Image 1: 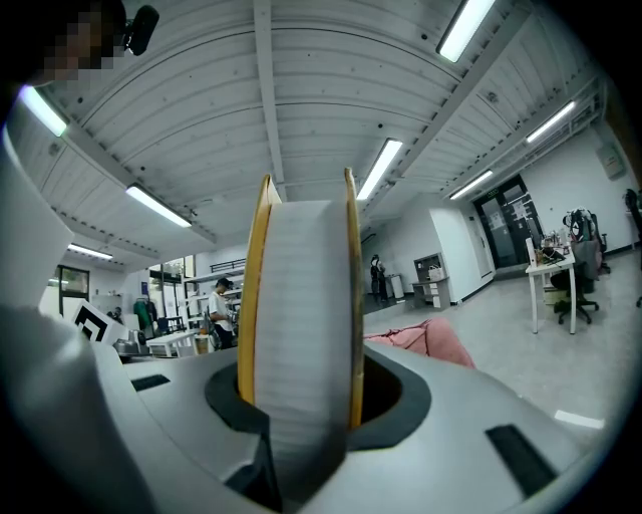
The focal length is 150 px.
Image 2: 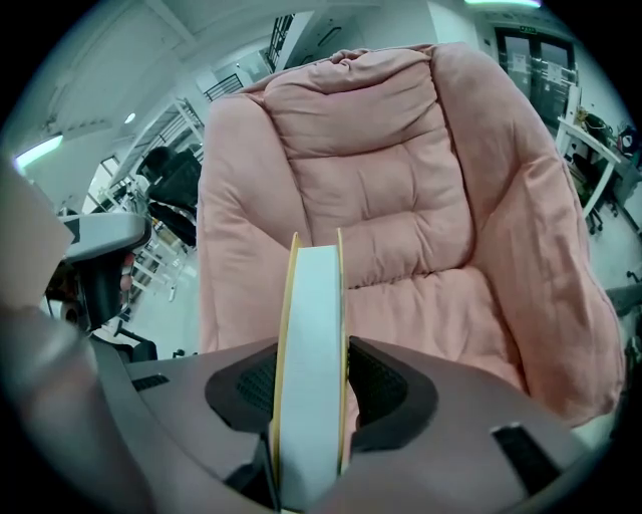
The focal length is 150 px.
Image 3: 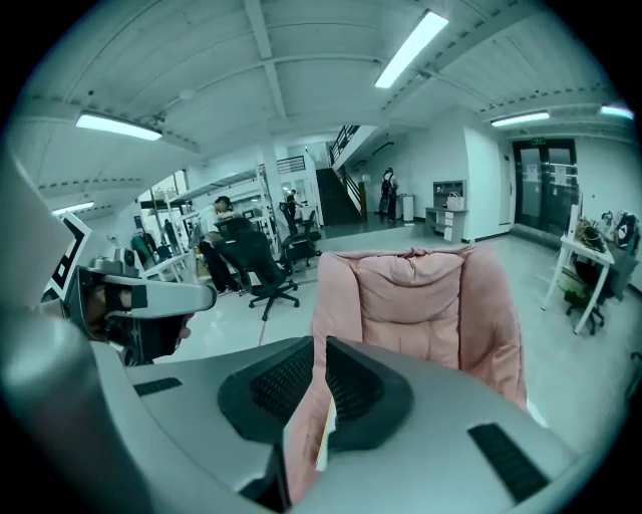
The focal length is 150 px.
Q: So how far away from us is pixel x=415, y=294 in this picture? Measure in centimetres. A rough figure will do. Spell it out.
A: forty-three centimetres
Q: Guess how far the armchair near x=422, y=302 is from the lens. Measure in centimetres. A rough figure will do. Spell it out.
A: forty-three centimetres
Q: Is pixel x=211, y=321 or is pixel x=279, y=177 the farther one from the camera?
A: pixel x=279, y=177
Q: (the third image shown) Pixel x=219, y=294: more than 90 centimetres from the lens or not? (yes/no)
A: yes
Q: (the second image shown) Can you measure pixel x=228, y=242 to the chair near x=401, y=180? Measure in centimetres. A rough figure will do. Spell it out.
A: thirty-three centimetres
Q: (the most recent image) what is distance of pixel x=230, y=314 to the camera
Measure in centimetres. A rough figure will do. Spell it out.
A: one hundred seventy-two centimetres
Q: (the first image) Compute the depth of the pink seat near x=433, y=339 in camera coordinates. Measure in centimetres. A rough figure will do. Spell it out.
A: sixty-one centimetres
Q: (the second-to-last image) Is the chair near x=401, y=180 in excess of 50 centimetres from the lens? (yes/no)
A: no
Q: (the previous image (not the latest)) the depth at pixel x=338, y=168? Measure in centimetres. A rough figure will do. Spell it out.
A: twenty-seven centimetres
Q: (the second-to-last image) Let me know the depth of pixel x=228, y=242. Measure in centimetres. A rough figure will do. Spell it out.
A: twenty-one centimetres
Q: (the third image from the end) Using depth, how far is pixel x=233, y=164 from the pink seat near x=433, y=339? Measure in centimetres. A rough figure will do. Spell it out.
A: two hundred fifty-six centimetres
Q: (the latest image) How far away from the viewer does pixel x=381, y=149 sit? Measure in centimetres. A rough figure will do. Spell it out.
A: three hundred eighty-five centimetres
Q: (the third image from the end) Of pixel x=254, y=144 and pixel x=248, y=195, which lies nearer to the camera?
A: pixel x=254, y=144
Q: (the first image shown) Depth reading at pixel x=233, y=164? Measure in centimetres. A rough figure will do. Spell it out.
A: one hundred fifty-nine centimetres
